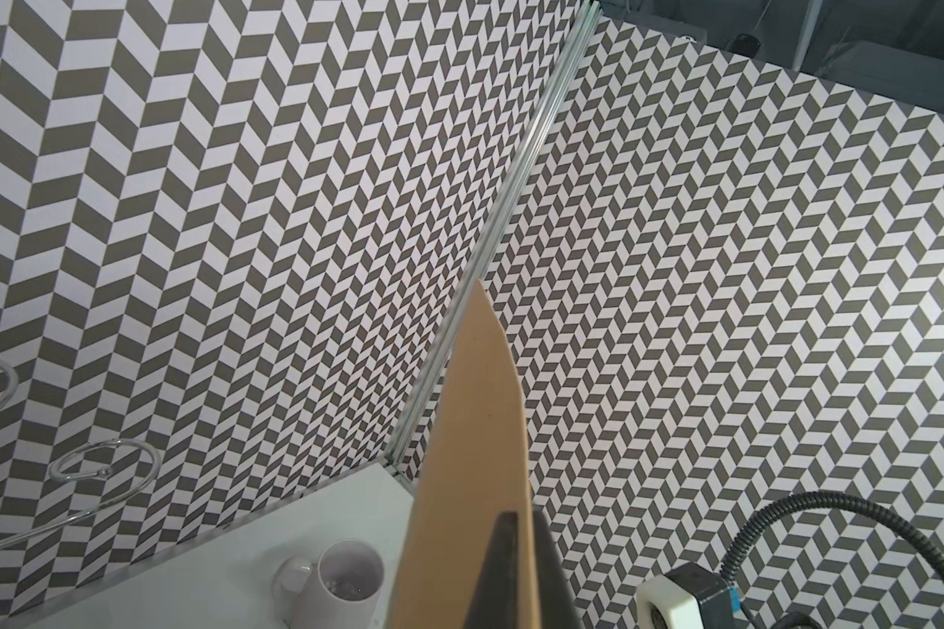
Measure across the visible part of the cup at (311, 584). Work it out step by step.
Real span ≈ 14.1 cm
Edges: (273, 584), (382, 584)
Apparent span = 382 - 273 = 109 px
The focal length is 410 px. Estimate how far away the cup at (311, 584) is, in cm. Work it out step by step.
Distance = focal length · real span / apparent span = 410 · 14.1 / 109 = 53.0 cm
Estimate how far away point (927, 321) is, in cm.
55.3
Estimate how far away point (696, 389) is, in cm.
66.8
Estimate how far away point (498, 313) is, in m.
0.815
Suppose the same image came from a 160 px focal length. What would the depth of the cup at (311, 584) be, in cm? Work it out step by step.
Distance = focal length · real span / apparent span = 160 · 14.1 / 109 = 20.7 cm
